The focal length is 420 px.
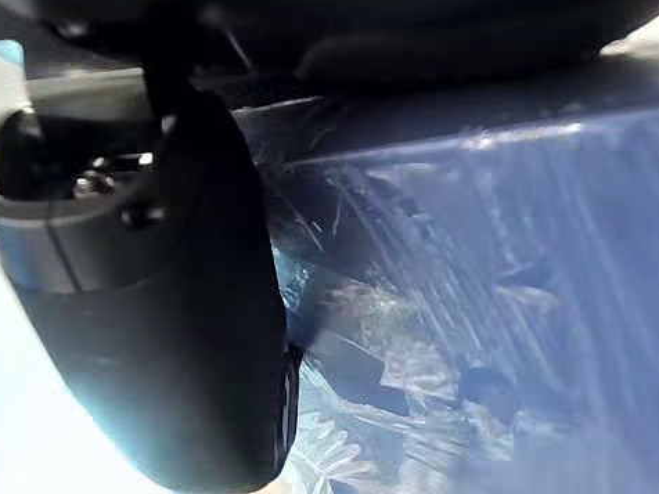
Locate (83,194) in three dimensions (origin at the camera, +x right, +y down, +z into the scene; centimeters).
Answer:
(-2.9, -0.6, 4.9)

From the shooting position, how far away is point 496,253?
0.065 meters

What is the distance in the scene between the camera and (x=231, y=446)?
7.4cm

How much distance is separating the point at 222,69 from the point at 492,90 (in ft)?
0.133

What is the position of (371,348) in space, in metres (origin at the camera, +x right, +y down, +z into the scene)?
(0.009, 0.022, 0.094)

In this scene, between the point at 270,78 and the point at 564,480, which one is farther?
the point at 564,480

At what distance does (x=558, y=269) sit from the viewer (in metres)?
0.063

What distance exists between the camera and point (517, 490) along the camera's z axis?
0.110 meters

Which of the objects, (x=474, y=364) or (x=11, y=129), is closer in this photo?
(x=11, y=129)

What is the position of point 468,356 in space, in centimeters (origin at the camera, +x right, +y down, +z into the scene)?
(2.6, 2.1, 8.2)

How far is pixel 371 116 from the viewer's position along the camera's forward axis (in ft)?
0.226

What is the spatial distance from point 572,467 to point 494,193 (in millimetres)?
72

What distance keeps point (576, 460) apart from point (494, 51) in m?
0.086

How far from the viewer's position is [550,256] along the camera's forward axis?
0.203ft

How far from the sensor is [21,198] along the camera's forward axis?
5.1cm

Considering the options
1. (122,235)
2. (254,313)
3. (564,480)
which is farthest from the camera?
(564,480)

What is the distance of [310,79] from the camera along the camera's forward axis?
6.3cm

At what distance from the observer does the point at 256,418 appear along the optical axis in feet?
0.249

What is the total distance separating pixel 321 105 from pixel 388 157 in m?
0.021

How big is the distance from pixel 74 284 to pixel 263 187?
0.035 metres

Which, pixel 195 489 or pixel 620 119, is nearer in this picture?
pixel 620 119

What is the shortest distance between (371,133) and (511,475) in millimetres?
92

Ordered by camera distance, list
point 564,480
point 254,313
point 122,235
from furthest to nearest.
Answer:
1. point 564,480
2. point 254,313
3. point 122,235
